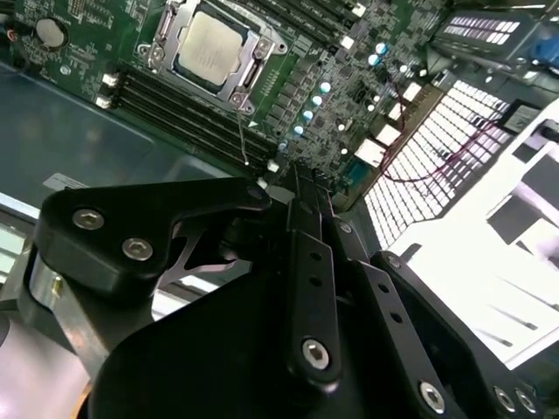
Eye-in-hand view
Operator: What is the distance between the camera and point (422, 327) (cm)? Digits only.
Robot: 9.8
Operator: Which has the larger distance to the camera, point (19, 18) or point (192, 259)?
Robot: point (19, 18)
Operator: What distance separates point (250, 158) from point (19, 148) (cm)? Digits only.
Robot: 16.9
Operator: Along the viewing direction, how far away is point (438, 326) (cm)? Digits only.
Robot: 9.5
